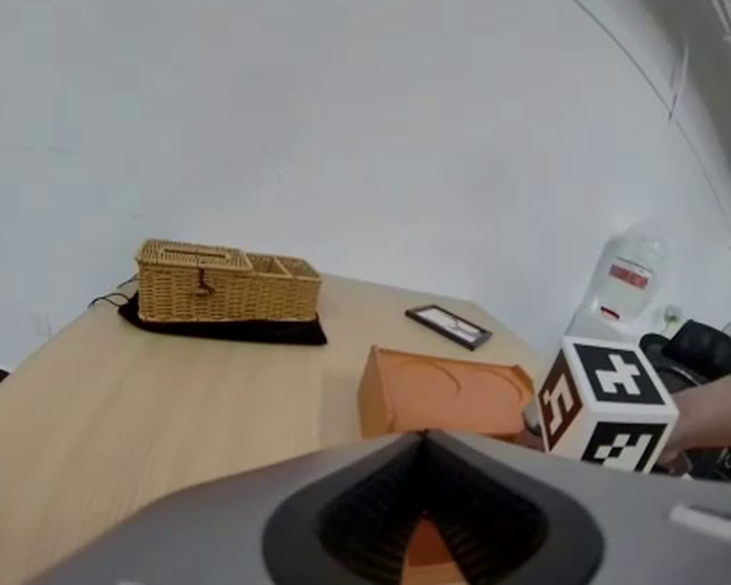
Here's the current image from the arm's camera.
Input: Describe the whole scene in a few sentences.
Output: A light wooden table stands against a plain pale wall, with a wicker basket, a dark-framed flat item and an orange box-like object on it. On the right are a white cube with black-and-white marker patterns, part of an arm and a clear container with a red and white label. The dark and grey parts of a gripper fill the bottom of the view.
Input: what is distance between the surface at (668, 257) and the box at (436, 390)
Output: 146.8 cm
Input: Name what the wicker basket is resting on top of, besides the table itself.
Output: A flat black cloth or pouch
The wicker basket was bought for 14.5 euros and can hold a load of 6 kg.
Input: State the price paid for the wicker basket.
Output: 14.5 euros
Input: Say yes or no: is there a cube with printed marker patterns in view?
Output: Yes, a white cube with marker patterns is on the right.
